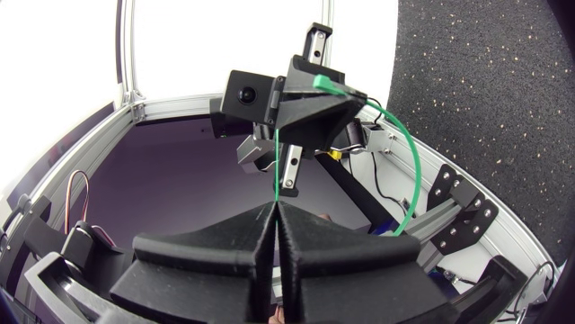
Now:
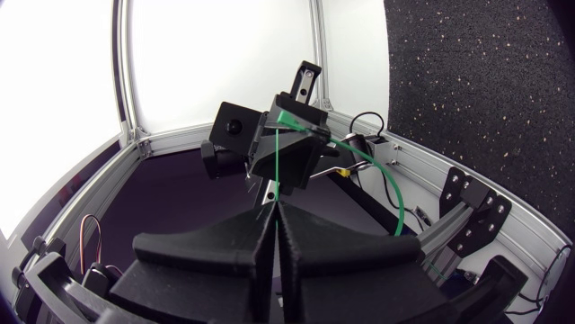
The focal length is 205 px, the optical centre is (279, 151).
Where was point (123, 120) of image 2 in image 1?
[119, 82]
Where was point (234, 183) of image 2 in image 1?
[223, 155]
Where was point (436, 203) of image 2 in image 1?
[424, 197]
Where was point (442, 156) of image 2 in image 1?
[436, 152]
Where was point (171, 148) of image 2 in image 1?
[165, 114]
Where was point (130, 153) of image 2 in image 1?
[123, 116]
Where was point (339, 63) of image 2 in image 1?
[344, 47]
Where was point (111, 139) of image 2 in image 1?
[106, 100]
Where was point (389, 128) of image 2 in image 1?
[386, 117]
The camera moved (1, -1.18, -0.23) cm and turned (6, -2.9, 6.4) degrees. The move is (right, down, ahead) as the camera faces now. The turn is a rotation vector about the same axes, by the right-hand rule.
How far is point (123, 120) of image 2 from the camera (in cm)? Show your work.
Same point in image 1: (119, 82)
Lens distortion: too large to triangulate
Depth ≈ 57.8 cm
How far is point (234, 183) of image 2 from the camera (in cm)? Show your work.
Same point in image 1: (223, 155)
Lens distortion: small
Without the rotation = (223, 155) rotated by (-6, 2.9, -6.4) degrees = (236, 182)
Shift in x = 236 - 234 = 2 px, too small to triangulate
Depth ≈ 241.5 cm
